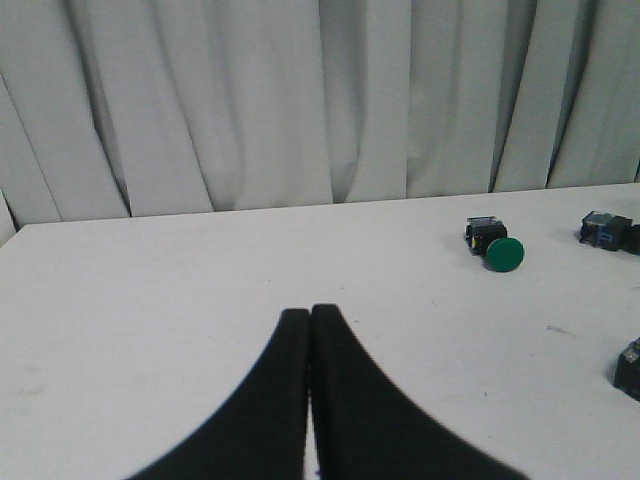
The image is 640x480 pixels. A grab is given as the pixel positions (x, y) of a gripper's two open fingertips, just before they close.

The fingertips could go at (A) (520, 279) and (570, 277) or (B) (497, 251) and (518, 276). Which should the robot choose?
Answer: B

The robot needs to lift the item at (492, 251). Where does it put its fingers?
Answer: [[467, 264], [539, 263]]

